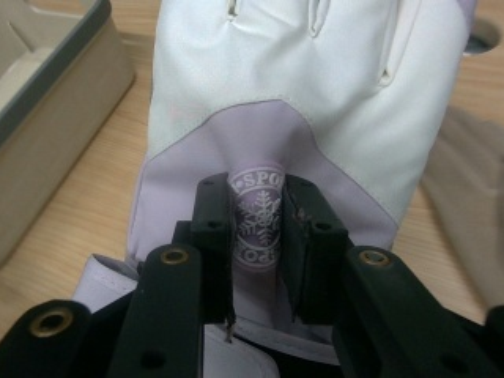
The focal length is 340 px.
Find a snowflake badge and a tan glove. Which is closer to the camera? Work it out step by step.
Snowflake badge: at (255, 183), depth: about 9.6 cm
Tan glove: at (489, 178), depth: about 21.6 cm
Comparison: 9.6 < 21.6
Answer: snowflake badge
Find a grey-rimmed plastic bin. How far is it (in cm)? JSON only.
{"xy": [10, 74], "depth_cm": 40.2}
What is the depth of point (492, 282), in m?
0.202
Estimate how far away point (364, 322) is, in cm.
6.1
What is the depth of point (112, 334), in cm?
6.3
